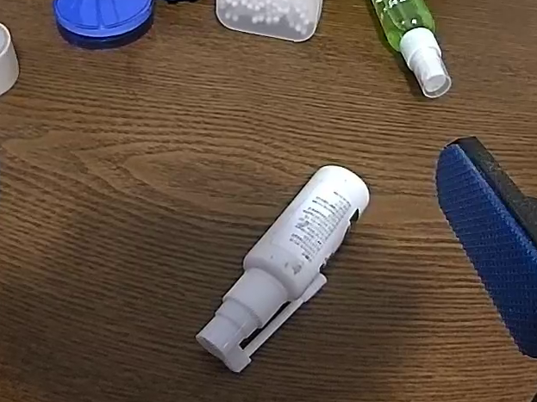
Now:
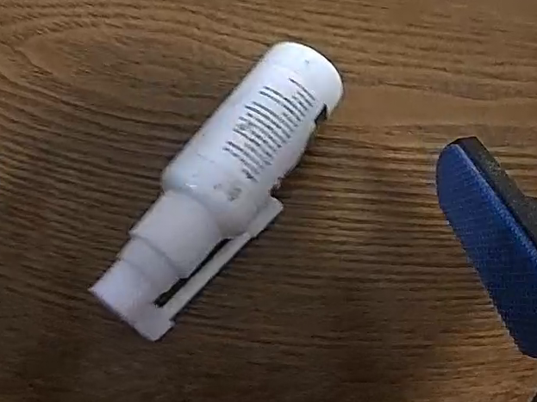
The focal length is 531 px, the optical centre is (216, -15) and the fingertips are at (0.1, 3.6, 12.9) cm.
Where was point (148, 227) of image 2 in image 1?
[237, 292]
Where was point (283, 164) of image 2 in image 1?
[328, 250]
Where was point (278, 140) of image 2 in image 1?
[325, 234]
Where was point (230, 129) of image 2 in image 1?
[293, 226]
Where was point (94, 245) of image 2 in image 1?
[190, 310]
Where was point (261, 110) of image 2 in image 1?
[314, 213]
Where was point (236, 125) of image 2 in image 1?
[297, 223]
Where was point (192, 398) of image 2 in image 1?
out of view
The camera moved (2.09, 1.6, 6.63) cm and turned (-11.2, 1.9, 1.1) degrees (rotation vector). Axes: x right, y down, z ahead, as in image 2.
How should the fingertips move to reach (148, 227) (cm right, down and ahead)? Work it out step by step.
Same point in image 1: (237, 292)
Lens distortion: too large to triangulate
Depth by eye ≈ 12.5 cm
Right of the camera ≈ -1.7 cm
Down from the camera ≈ 6.2 cm
From the fingertips = (right, down, depth) - fingertips = (-1.7, 6.2, 12.5) - (0.1, 3.6, 12.9) = (-1.8, 2.6, -0.4) cm
Between the fingers? no
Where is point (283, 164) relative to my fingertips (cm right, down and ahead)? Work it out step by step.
Same point in image 1: (328, 250)
Lens distortion: too large to triangulate
Depth by eye ≈ 14.0 cm
Right of the camera ≈ 1.8 cm
Down from the camera ≈ 5.0 cm
From the fingertips = (right, down, depth) - fingertips = (1.8, 5.0, 14.0) - (0.1, 3.6, 12.9) = (1.7, 1.4, 1.1) cm
Between the fingers? maybe
